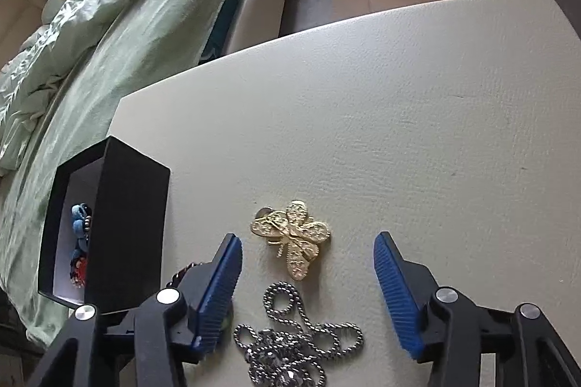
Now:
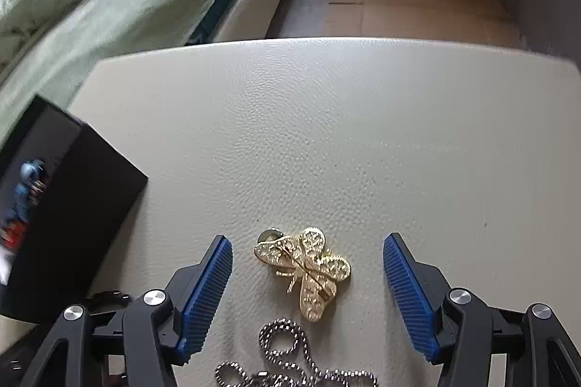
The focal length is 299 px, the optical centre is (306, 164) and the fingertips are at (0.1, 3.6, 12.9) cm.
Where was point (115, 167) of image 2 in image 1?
[143, 165]
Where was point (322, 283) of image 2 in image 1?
[304, 247]
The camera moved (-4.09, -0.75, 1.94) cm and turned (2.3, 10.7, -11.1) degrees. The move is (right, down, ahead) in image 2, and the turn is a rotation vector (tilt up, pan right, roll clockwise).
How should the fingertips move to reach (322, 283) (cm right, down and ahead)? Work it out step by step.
In image 1: (304, 247)
Lens distortion: small
With the camera's turn undone = (304, 247) rotated by (-2.3, -10.7, 11.1) degrees = (229, 255)
Parallax in x = 229 − 322 = -93 px
Pixels from centre = 229 − 306 = -77 px
Depth = (focal length × move right − pixels from centre × move ahead) ÷ parallax = (299 × (-4.09) − (-77) × 1.94) ÷ (-93) = (-1222.91 − (-149.38)) ÷ (-93) = -1073.53 ÷ (-93) = 11.5 cm
Right of the camera ≈ 0.7 cm
Down from the camera ≈ 4.9 cm
From the fingertips = (right, down, depth) − fingertips = (0.7, 4.9, 11.5) − (0.1, 3.6, 12.9) = (0.6, 1.3, -1.4) cm
Between the fingers? yes
